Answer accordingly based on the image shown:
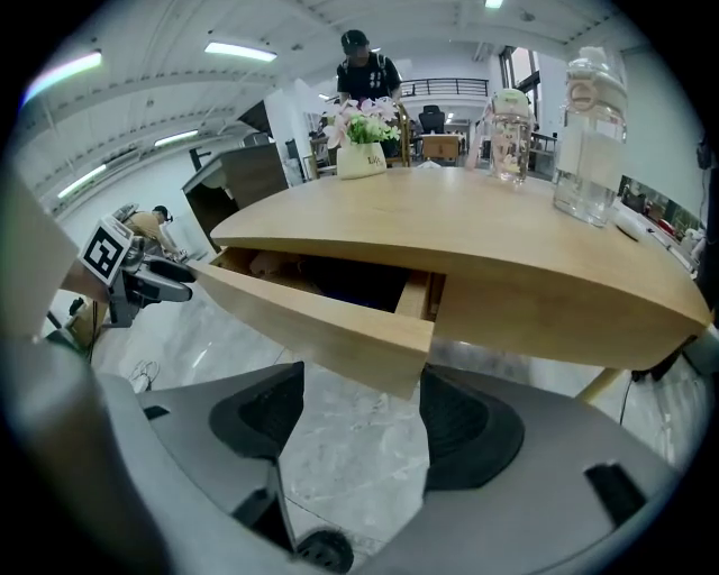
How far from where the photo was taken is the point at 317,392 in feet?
1.41

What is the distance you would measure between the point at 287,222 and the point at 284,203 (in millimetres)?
145

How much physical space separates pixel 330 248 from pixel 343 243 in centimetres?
1.3

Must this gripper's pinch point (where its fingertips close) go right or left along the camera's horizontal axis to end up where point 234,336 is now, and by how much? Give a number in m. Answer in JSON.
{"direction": "left", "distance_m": 0.551}

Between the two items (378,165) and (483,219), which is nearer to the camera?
(483,219)

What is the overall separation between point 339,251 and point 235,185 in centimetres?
110.3

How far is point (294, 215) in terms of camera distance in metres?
0.19

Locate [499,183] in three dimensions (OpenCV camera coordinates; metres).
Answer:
(0.235, -0.168, 0.211)

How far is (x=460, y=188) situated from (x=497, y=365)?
504 mm

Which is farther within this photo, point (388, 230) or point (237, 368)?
point (237, 368)

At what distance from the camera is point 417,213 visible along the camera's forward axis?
12.7 centimetres

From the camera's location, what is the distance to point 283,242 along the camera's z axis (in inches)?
5.53

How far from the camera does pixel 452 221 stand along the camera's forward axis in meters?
0.11

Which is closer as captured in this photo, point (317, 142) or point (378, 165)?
point (378, 165)

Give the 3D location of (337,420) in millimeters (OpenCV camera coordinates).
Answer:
(-56, 355, 365)

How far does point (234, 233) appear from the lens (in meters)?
0.20

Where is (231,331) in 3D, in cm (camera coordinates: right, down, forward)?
(-59.0, 22.5, 66.2)

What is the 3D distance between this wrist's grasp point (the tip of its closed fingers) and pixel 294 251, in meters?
0.10

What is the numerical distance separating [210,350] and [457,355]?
0.99 m

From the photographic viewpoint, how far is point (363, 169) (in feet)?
1.14

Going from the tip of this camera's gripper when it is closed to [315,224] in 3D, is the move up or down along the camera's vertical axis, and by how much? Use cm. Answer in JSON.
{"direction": "up", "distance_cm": 10.7}

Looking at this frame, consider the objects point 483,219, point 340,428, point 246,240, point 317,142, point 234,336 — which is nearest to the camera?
point 483,219

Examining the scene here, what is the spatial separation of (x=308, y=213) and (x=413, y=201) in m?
0.12

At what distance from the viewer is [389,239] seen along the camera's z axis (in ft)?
0.33

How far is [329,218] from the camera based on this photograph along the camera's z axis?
0.15 m

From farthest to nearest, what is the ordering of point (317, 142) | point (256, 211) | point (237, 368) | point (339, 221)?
1. point (317, 142)
2. point (237, 368)
3. point (256, 211)
4. point (339, 221)

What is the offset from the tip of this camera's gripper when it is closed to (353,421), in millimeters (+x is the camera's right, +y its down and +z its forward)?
(-8, 298, 253)
